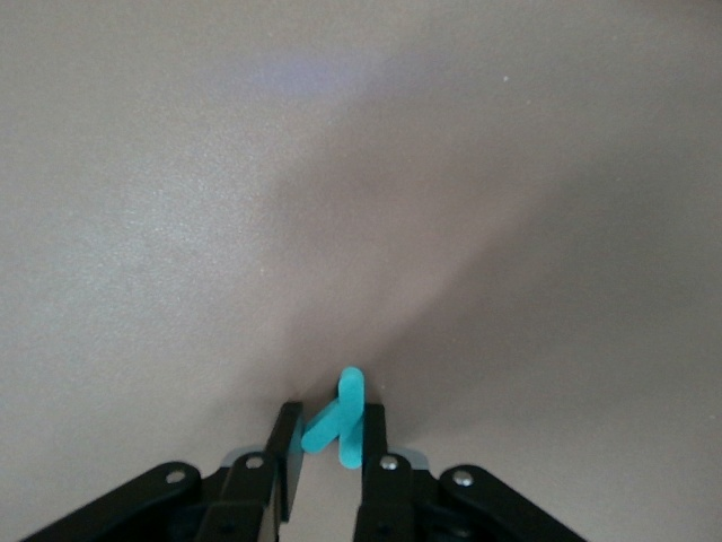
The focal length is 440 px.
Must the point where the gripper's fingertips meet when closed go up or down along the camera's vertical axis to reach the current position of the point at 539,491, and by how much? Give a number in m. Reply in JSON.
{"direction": "down", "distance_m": 0.023}

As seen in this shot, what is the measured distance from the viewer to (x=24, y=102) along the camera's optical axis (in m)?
0.141

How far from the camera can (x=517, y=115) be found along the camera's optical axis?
0.139 m

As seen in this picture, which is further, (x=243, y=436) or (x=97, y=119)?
(x=243, y=436)

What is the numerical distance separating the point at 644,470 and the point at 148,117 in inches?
8.49

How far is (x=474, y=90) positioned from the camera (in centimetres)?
13.8

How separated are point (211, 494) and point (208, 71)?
12.4 cm

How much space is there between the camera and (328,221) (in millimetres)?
146

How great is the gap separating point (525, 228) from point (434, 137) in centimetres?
4.3

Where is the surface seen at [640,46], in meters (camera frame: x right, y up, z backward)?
(0.086, 0.070, -0.135)

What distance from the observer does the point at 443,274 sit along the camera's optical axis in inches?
5.87

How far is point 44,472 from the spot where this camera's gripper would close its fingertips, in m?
0.113

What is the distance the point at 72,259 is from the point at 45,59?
64 mm

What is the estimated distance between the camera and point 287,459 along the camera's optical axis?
12.9 cm

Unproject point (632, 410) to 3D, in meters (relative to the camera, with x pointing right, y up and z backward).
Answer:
(0.098, -0.050, -0.157)

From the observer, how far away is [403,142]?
14.1cm

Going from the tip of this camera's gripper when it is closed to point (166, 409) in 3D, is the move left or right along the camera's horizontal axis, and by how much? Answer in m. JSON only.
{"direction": "left", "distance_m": 0.062}

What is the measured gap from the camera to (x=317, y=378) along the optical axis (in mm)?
157

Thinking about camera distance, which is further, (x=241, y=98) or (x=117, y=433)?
(x=117, y=433)

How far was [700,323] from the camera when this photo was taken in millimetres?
151

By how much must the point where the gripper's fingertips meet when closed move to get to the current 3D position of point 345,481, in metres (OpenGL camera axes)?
(0.004, -0.019, 0.000)

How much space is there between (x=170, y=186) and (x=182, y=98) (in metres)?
0.028

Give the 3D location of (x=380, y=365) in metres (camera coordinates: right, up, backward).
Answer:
(0.006, -0.033, -0.155)

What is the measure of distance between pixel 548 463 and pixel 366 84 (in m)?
0.150
